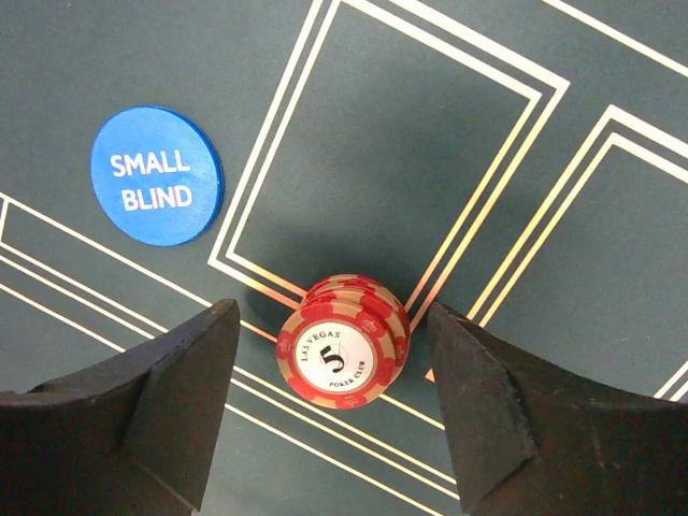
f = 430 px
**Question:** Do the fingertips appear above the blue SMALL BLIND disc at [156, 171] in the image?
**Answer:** no

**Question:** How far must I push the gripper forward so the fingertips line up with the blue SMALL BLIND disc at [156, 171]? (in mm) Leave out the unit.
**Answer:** 36

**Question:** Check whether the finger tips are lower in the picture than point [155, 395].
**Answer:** no

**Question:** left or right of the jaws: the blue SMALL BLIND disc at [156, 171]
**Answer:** left

